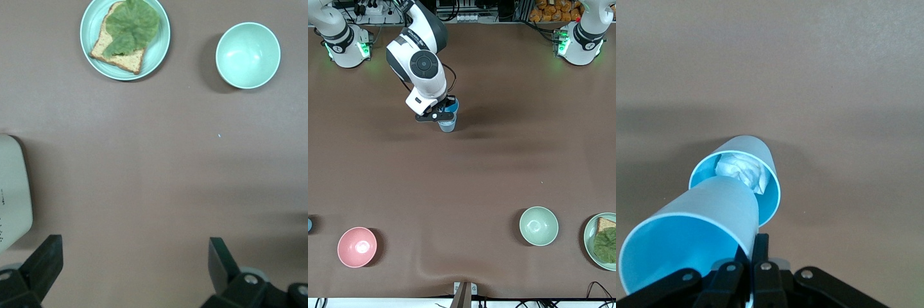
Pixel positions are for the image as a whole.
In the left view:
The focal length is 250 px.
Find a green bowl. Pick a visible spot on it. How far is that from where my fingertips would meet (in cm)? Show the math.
Where the fingertips would meet: pixel (135, 250), depth ≈ 16.4 cm
Green bowl: pixel (247, 55), depth ≈ 56.1 cm
Forward = object depth − fingertip depth = 56.1 − 16.4 = 39.7 cm
Right of the fingertips ≈ 22.8 cm
Down from the fingertips ≈ -29.2 cm
Straight-line distance = √(forward² + right² + down²) = √(39.7² + 22.8² + (-29.2)²) = 54.3 cm
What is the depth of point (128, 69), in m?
0.56
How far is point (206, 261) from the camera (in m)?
0.63
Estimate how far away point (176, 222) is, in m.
0.62
